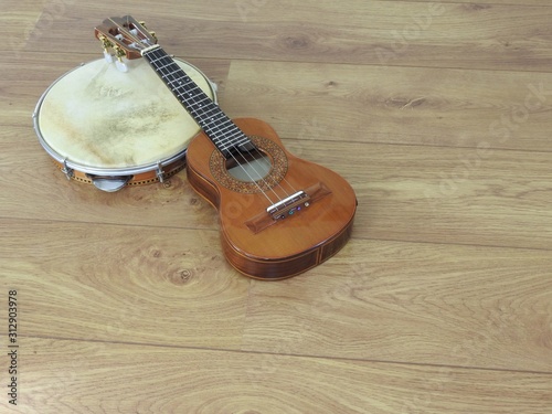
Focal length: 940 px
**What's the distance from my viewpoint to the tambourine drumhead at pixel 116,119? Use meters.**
1.38 m

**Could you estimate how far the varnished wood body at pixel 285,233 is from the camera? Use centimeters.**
125 cm

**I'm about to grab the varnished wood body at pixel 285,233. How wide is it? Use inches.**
9 in

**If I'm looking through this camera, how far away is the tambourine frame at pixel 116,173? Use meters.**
1.33 m

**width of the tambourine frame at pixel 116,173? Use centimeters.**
21 cm

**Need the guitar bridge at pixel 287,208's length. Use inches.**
5 in

